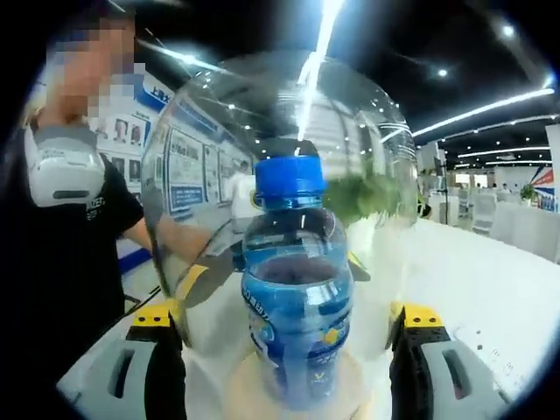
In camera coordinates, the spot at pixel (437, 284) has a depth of 0.29 metres.
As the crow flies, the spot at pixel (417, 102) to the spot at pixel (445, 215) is 2.26 metres.
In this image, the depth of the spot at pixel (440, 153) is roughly 3.06 metres.
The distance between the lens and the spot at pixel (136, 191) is 1.37 metres.
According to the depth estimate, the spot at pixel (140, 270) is 1.23 metres from the camera.
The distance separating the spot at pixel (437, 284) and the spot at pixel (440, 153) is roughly 4.57 metres.
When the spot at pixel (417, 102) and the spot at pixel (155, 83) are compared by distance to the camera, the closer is the spot at pixel (155, 83).
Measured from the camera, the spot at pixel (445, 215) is 2.69 metres away.
